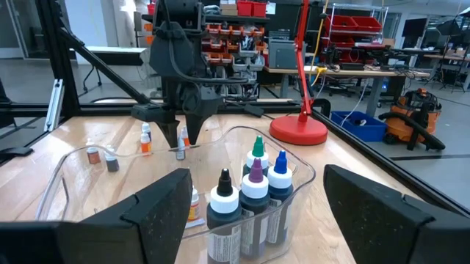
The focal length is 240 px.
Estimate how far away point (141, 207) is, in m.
0.065
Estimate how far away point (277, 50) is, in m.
2.205
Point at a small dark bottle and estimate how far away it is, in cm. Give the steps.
Location: (224, 209)
Endpoints: (206, 216), (240, 216)
Size in pixels = 240 - 206 = 34 px
Actual size ≈ 3.3 cm
Distance from the camera = focal length · actual size / size in pixels = 240 · 3.3 / 34 = 23.3 cm
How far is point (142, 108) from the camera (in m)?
0.383
